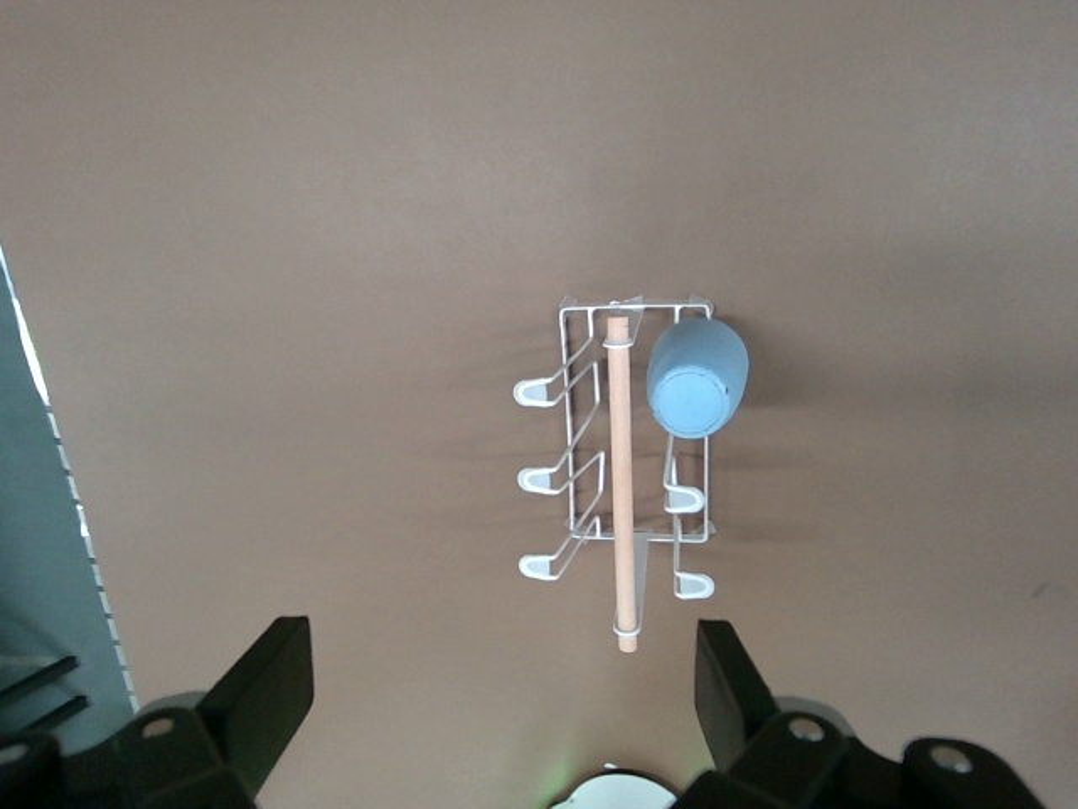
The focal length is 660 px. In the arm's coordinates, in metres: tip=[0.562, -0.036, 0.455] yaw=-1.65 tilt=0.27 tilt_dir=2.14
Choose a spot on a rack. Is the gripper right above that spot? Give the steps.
Rack: pixel (683, 501)
Where the gripper would land: (619, 400)
Offset right in the picture ≈ 0.044 m
Offset up in the picture ≈ -0.077 m
Picture right, in the arm's axes = (cos(yaw), sin(yaw)) = (cos(-1.65), sin(-1.65)) = (-0.079, -0.997)
Picture up, in the arm's axes = (-sin(yaw), cos(yaw)) = (0.997, -0.079)
Move = offset right × picture right + offset up × picture up = 0.044 × (-0.079, -0.997) + (-0.077) × (0.997, -0.079) = (-0.080, -0.038) m
Target = tip + move = (0.562, -0.036) + (-0.080, -0.038) = (0.482, -0.074) m
Distance to move = √((-0.080)² + (-0.038)²) = 0.089 m
Lined up (within 0.02 m)? 0.089 ≥ 0.02, so no
